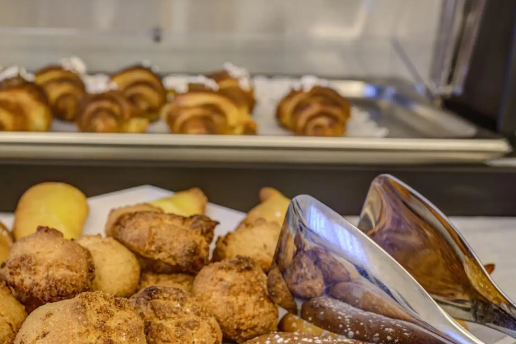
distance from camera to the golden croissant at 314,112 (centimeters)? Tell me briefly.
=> 84.1 cm.
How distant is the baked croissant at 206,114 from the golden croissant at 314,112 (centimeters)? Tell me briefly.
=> I'd say 8.3 cm.
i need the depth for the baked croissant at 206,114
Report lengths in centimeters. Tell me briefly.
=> It's 82.9 cm away.
